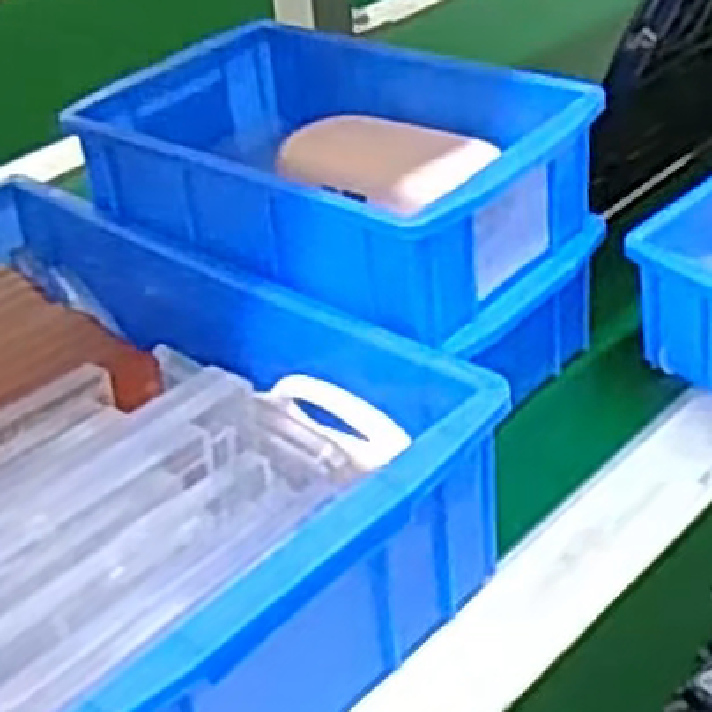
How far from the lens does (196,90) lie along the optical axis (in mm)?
621

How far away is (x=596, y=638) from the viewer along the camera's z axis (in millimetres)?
471

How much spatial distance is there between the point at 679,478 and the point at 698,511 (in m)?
0.019

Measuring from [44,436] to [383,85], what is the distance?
0.235m

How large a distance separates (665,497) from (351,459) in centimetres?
13.0

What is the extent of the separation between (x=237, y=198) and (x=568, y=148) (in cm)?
13.4

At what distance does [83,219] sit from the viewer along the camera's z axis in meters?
0.590

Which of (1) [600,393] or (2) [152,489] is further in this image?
(1) [600,393]

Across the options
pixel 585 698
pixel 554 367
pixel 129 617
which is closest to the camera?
pixel 129 617

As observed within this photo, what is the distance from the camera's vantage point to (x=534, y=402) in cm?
58.0

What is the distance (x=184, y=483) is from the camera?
0.434 meters

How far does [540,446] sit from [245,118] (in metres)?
0.208

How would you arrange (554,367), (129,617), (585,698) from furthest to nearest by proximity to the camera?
(554,367)
(585,698)
(129,617)

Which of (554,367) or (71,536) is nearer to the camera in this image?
(71,536)

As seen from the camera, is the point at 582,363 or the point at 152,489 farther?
the point at 582,363

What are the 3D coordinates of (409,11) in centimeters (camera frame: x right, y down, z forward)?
(3.9, -25.0, 97.1)

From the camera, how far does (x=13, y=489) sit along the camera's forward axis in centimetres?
43.4

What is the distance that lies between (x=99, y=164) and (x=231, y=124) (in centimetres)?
8.8

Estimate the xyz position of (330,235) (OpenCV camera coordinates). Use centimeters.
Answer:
(-0.9, -4.4, 49.6)

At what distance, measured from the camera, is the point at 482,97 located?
0.574 meters

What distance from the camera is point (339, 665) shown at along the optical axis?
443 mm

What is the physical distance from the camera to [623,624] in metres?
0.474

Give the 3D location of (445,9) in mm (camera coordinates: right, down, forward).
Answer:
(65, -252, 973)
